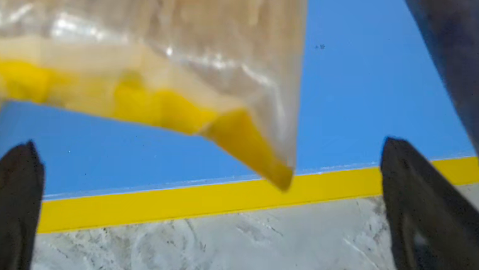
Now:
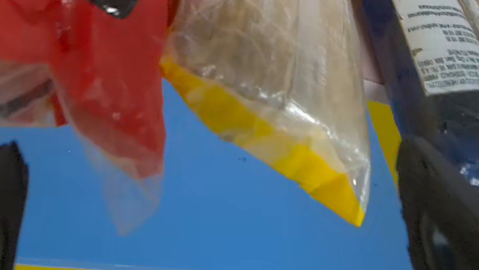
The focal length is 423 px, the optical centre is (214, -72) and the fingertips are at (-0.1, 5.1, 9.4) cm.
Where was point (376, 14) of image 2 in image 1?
out of view
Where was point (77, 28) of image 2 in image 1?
out of view
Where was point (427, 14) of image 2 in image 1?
out of view
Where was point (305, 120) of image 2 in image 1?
[103, 42]
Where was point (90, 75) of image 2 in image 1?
out of view
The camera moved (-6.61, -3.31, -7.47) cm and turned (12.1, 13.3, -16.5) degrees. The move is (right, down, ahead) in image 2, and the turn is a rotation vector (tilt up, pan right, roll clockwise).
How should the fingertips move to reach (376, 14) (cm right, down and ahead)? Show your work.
In image 1: out of view, so can't triangulate
Depth ≈ 20.7 cm
Right of the camera ≈ 7.9 cm
Down from the camera ≈ 3.9 cm
Offset = (right, down, depth) - fingertips = (7.9, 3.9, 20.7) - (-0.1, 5.1, 9.4) = (8.0, -1.2, 11.3) cm
Between the fingers? no
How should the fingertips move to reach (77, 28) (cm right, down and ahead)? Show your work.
In image 1: out of view, so can't triangulate
Depth ≈ 10.2 cm
Right of the camera ≈ -3.3 cm
Down from the camera ≈ 2.2 cm
Offset = (right, down, depth) - fingertips = (-3.3, 2.2, 10.2) - (-0.1, 5.1, 9.4) = (-3.2, -2.9, 0.8) cm
Between the fingers? no
